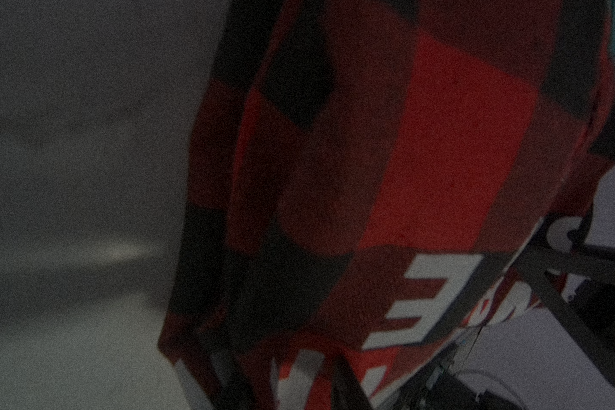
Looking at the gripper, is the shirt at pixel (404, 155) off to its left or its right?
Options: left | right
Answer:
right
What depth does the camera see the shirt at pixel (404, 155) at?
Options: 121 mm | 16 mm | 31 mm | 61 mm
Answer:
61 mm
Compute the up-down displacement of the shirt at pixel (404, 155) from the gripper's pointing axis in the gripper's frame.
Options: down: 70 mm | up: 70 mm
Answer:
up: 70 mm
